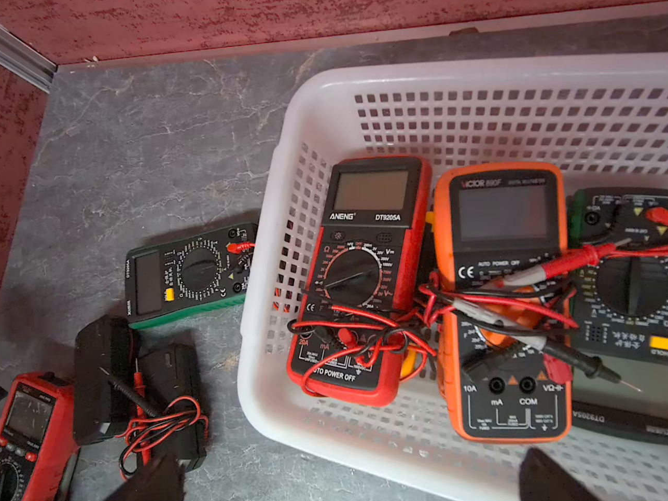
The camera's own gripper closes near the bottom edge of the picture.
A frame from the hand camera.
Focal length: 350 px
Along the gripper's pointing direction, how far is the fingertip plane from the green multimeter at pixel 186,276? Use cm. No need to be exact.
27 cm

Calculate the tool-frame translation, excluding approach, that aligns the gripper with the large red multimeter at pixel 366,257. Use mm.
Right 15 mm, down 23 mm

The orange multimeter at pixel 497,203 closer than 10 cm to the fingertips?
No

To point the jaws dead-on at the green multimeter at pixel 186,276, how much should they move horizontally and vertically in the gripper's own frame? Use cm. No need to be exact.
Left 17 cm, down 8 cm

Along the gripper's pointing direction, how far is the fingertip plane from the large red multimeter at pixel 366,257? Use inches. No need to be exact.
7 in

